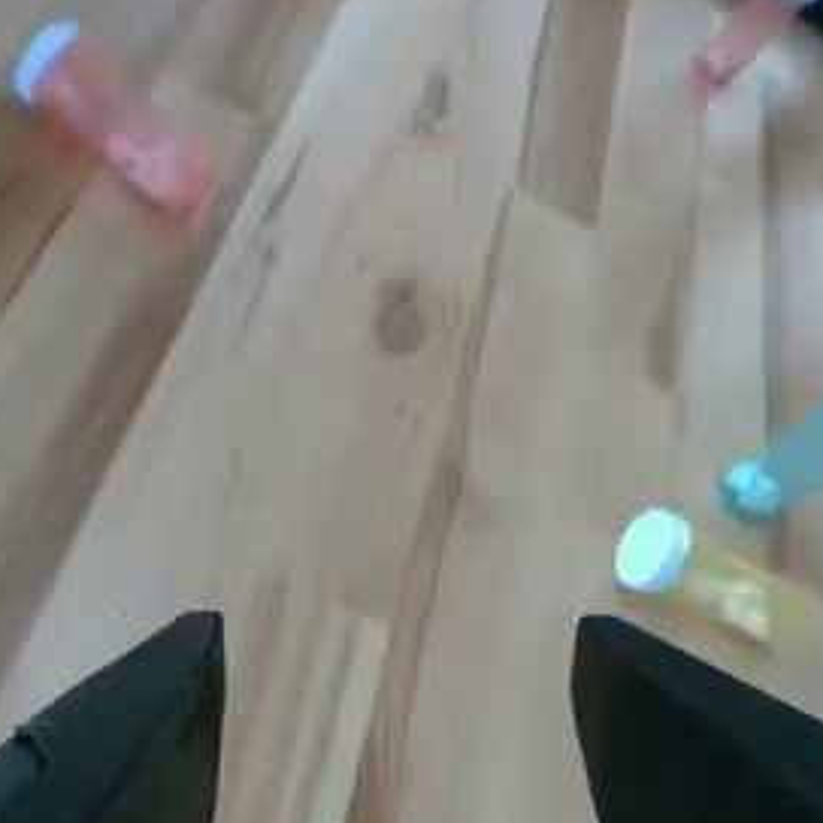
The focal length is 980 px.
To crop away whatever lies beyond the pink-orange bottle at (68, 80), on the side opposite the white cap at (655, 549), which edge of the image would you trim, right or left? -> left
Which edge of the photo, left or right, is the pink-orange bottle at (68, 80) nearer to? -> left
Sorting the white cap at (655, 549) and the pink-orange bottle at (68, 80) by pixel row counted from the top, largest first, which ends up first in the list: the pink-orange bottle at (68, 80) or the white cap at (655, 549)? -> the white cap
